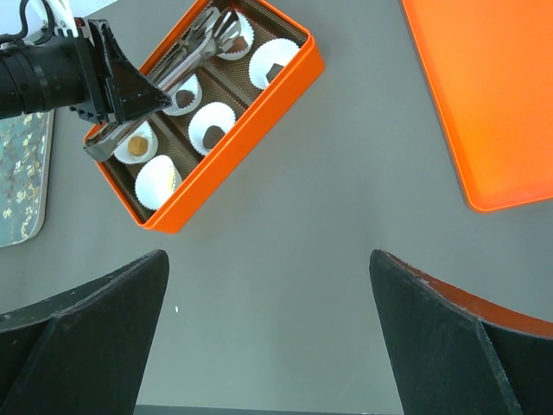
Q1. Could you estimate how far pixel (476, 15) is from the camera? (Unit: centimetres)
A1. 38.0 centimetres.

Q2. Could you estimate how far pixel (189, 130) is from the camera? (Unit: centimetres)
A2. 45.9 centimetres.

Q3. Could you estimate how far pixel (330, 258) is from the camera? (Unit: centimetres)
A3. 38.9 centimetres.

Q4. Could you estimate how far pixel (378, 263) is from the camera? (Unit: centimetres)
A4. 13.8 centimetres.

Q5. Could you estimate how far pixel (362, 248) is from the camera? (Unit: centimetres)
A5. 37.7 centimetres.

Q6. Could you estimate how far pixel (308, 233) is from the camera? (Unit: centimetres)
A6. 40.5 centimetres.

